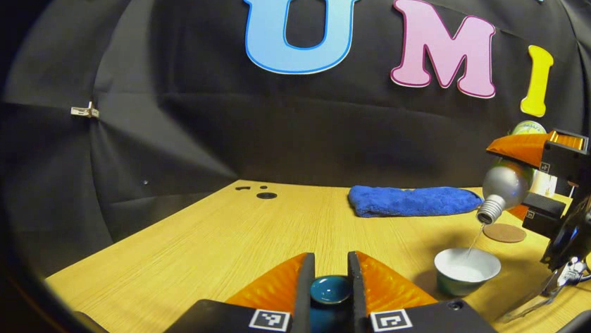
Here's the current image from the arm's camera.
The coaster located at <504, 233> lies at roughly 27.9 cm from the camera.
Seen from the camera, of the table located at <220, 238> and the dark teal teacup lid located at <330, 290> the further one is the table.
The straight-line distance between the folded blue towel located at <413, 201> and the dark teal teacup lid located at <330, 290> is 46.0 cm.
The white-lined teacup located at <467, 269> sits 18.2 cm from the camera.
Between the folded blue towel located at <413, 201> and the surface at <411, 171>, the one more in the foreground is the folded blue towel located at <413, 201>.
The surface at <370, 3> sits 45.1 cm from the camera.
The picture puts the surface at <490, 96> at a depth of 47.7 cm.
